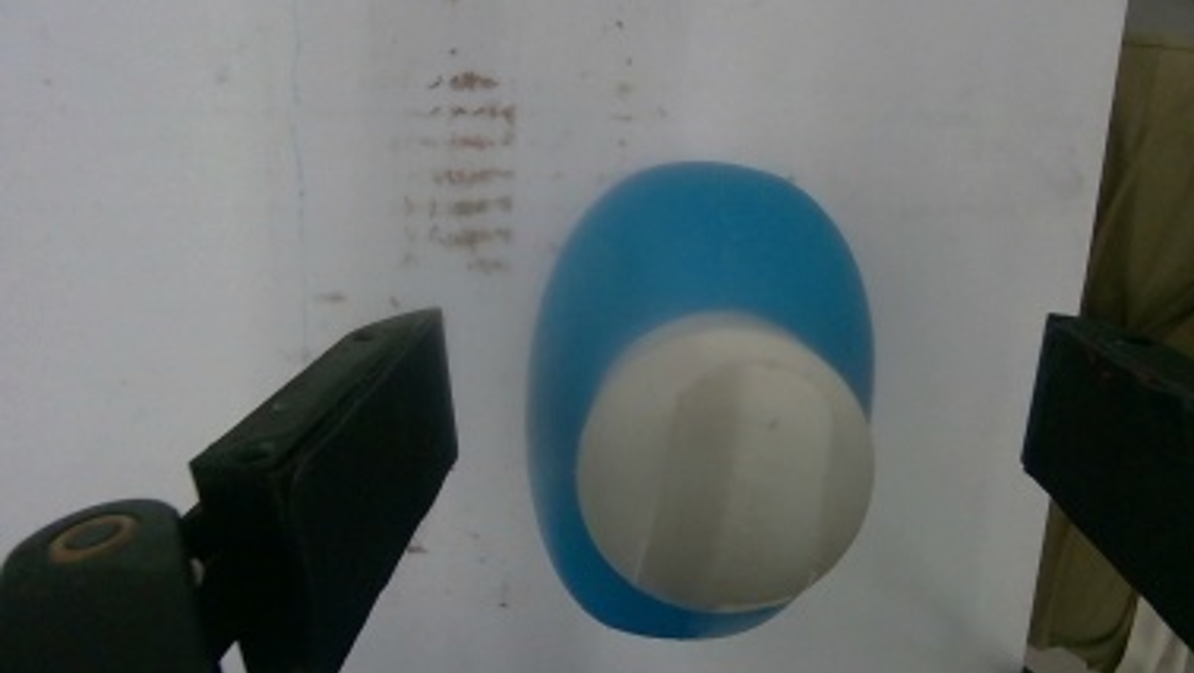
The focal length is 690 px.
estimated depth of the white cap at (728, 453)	70 mm
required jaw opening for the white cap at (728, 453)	32 mm
